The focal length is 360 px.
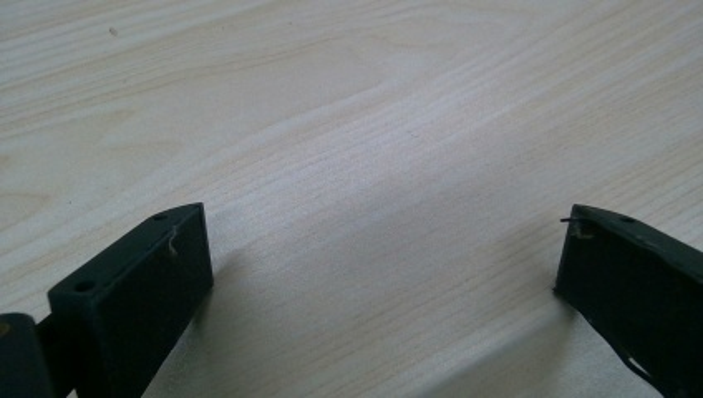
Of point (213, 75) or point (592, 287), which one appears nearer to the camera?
point (592, 287)

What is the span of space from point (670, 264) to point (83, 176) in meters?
0.153

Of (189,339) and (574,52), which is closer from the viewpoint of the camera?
(189,339)

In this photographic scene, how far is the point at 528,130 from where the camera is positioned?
0.410 feet

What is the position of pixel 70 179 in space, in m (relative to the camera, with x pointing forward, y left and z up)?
(0.117, 0.092, 0.006)

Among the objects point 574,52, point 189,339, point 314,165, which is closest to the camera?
point 189,339

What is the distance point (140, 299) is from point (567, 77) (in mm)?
153

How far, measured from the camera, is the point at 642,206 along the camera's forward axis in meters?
0.113

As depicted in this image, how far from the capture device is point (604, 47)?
141 millimetres

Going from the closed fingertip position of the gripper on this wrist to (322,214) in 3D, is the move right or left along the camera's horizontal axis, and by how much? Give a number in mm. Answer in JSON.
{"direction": "left", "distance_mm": 19}

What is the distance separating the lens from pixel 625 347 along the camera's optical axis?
0.221ft

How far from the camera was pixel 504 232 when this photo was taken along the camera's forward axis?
11.0 cm

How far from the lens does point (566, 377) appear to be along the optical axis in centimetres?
9.4

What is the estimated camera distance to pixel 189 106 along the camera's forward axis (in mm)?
129

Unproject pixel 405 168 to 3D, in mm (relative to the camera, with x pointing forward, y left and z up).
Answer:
(119, -18, 10)

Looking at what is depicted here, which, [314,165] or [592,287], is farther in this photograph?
[314,165]

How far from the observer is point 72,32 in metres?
0.146

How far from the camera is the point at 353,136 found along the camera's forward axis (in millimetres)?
124

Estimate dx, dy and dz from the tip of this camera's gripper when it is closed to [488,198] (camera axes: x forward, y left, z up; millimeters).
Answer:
(1, -34, 8)

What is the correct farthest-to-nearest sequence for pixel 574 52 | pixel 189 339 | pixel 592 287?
pixel 574 52, pixel 189 339, pixel 592 287

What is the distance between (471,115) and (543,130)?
0.082 ft

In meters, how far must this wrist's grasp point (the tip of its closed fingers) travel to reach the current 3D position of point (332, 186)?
0.020

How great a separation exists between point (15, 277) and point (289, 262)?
8.0 cm

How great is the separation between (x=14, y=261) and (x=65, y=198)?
0.073 ft

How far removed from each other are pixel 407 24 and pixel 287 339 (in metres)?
0.127

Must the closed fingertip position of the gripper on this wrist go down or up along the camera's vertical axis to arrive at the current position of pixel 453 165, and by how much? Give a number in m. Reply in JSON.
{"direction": "up", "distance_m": 0.019}

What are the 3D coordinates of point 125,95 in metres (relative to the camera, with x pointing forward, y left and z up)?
(0.132, 0.084, 0.038)
